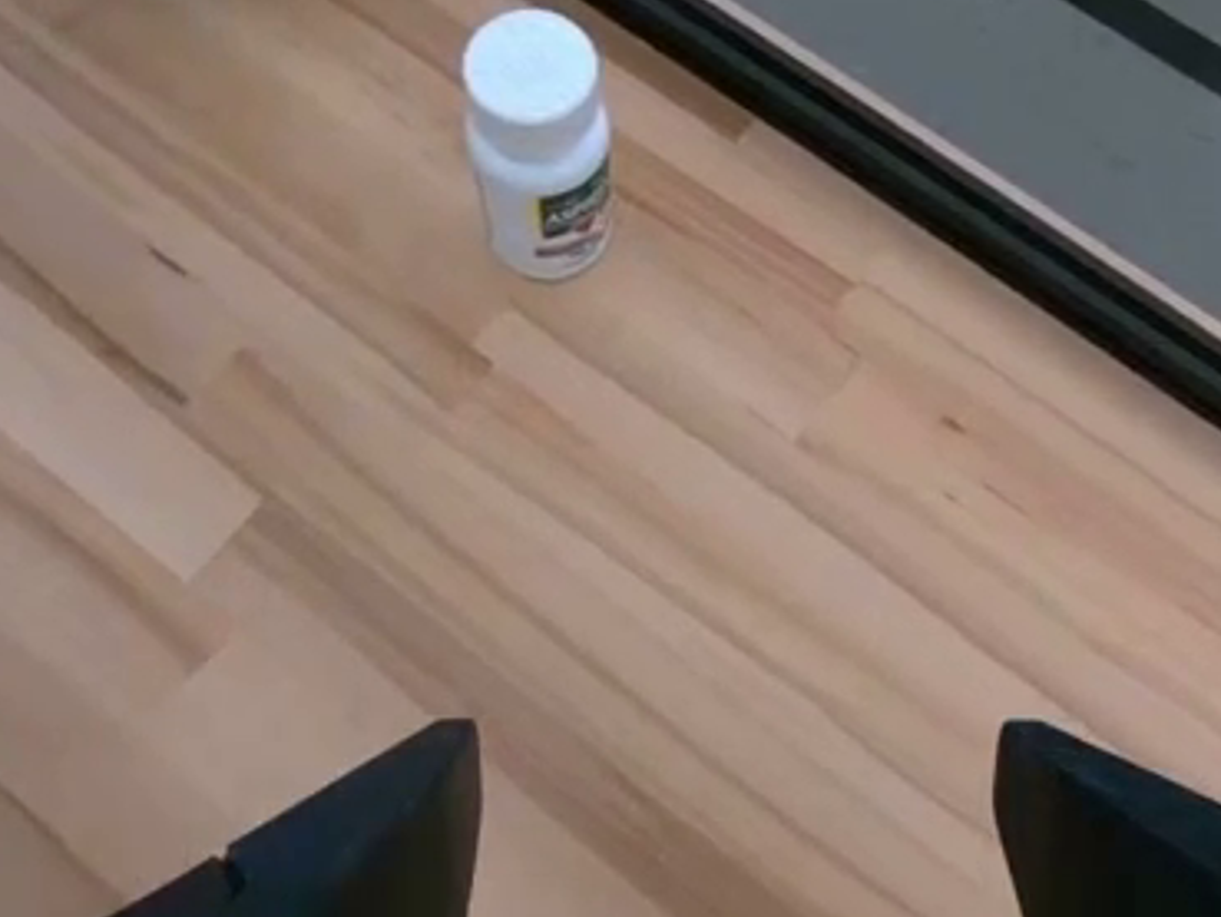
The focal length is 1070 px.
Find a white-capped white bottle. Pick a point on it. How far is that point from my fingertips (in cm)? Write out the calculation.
Where the fingertips would meet: at (757, 761), depth ≈ 10.9 cm
White-capped white bottle: at (537, 110), depth ≈ 34.3 cm
Forward = object depth - fingertip depth = 34.3 - 10.9 = 23.4 cm
Right of the fingertips ≈ -4.8 cm
Down from the fingertips ≈ -16.9 cm
Straight-line distance = sqrt(forward^2 + right^2 + down^2) = sqrt(23.4^2 + (-4.8)^2 + (-16.9)^2) = 29.3 cm
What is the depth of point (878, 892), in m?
0.374
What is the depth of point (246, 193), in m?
0.438
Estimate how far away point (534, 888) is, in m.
0.370
